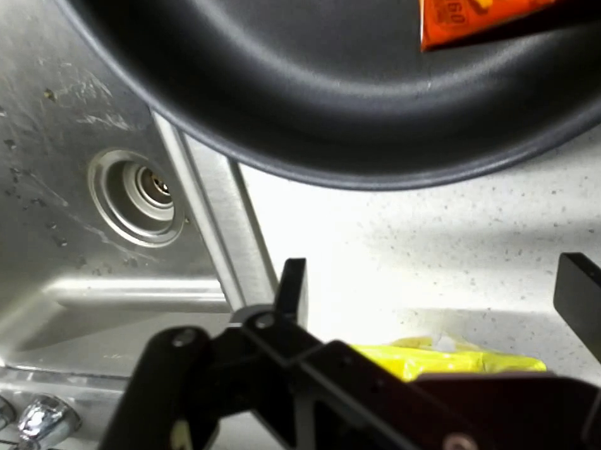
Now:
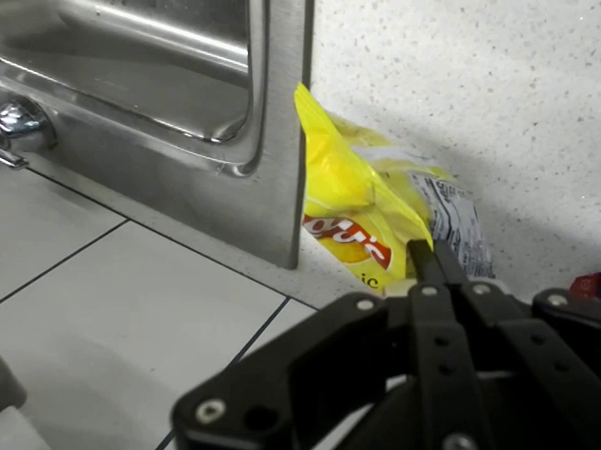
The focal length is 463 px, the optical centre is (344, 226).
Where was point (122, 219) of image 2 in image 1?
out of view
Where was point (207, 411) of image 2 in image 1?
on the gripper
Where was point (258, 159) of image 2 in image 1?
hidden
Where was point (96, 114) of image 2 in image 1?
[111, 392]
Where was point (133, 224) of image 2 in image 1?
out of view
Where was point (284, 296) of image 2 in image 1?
out of view
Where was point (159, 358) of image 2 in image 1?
out of view
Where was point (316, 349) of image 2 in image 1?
on the gripper
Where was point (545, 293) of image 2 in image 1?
on the gripper
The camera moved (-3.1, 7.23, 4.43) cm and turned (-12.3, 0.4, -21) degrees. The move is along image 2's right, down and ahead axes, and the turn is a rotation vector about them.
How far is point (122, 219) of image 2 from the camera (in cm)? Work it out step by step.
Same point in image 1: out of view, so can't triangulate
Depth ~ 48.2 cm
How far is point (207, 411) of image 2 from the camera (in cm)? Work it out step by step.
Same point in image 1: it moves with the camera, so can't triangulate
Depth ~ 8.7 cm
